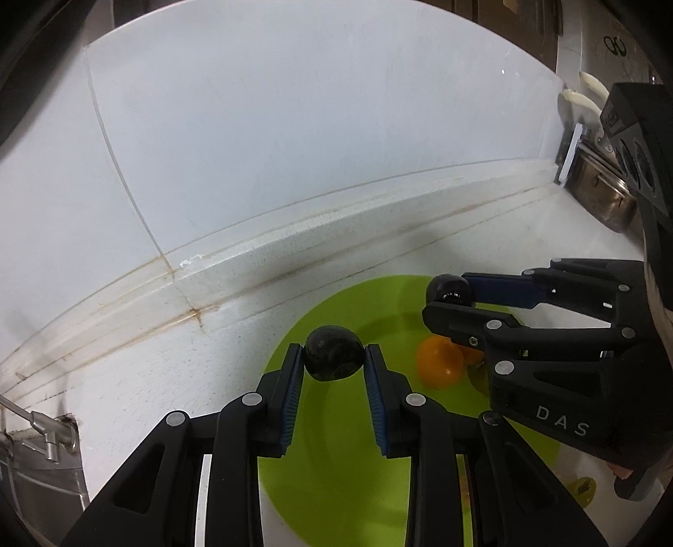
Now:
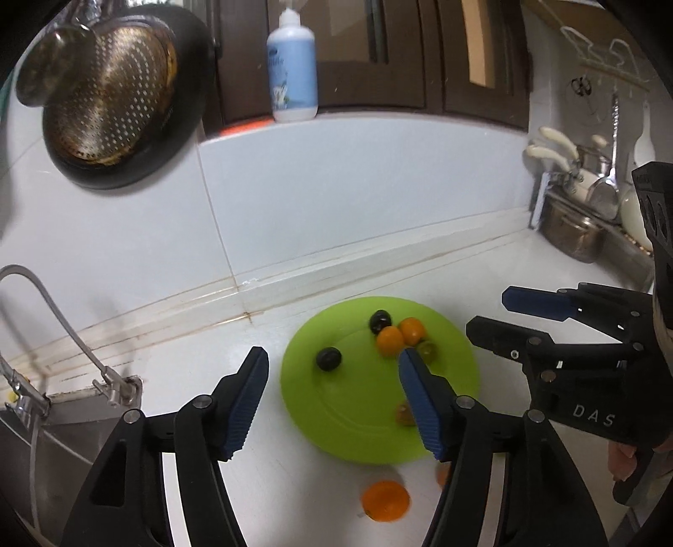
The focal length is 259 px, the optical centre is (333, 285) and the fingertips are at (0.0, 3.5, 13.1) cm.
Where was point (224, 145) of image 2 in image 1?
[126, 37]
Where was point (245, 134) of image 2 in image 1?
[152, 15]
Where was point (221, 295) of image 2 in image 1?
[153, 287]
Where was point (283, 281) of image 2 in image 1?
[242, 256]
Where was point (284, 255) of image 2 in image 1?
[238, 214]
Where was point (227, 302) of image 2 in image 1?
[162, 297]
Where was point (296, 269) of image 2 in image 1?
[261, 234]
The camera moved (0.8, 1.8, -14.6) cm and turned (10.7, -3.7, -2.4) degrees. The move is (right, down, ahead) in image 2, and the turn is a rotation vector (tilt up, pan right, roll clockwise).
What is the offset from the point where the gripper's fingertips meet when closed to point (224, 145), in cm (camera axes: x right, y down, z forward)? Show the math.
In image 1: (126, 37)
Lens distortion: too large to triangulate
Estimated depth ≈ 23.9 cm
Right of the camera ≈ -12.1 cm
Down from the camera ≈ -15.5 cm
From the fingertips = (right, down, depth) - fingertips = (-12.1, -15.5, 23.9) - (0.0, 3.5, 13.1) = (-12.1, -19.0, 10.8) cm
Is that point where the fingertips would close? no
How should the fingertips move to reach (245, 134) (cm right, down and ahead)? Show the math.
In image 1: (152, 15)
Lens distortion: too large to triangulate
Estimated depth ≈ 24.1 cm
Right of the camera ≈ -9.9 cm
Down from the camera ≈ -16.8 cm
From the fingertips = (right, down, depth) - fingertips = (-9.9, -16.8, 24.1) - (0.0, 3.5, 13.1) = (-9.9, -20.3, 11.0) cm
Is that point where the fingertips would close? no
